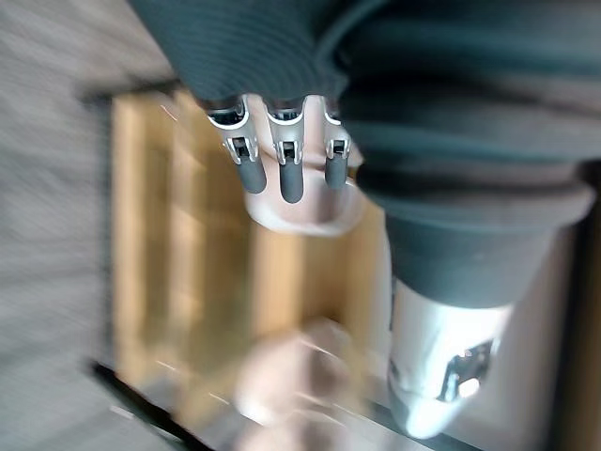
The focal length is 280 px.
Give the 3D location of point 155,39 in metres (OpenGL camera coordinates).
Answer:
(-0.036, 0.045, -0.066)

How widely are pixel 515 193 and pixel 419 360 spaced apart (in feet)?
0.140

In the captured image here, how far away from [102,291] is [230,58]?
68.7 cm

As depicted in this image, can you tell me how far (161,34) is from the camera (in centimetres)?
6.3

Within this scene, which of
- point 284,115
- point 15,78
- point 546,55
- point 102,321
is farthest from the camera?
point 102,321

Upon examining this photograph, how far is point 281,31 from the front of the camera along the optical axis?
5.2 cm

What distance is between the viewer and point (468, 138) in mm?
43

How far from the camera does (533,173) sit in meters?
0.047

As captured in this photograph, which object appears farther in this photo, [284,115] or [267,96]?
[284,115]

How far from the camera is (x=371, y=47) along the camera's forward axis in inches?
1.80

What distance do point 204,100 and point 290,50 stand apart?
0.044 metres

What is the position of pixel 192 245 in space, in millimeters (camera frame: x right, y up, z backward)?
(-177, -19, -428)

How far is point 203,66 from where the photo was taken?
0.229 ft

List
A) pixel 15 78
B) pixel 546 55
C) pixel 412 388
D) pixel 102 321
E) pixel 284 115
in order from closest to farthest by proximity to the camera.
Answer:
pixel 546 55 < pixel 412 388 < pixel 284 115 < pixel 15 78 < pixel 102 321

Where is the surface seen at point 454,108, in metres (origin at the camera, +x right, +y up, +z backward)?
(0.021, 0.018, -0.042)

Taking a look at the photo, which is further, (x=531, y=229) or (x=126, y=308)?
(x=126, y=308)

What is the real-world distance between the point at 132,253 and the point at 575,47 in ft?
2.034

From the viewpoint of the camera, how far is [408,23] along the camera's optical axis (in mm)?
41

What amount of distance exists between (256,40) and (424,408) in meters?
0.095

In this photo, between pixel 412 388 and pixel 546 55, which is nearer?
pixel 546 55

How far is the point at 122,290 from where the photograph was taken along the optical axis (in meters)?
0.538

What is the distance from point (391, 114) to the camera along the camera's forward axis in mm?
47
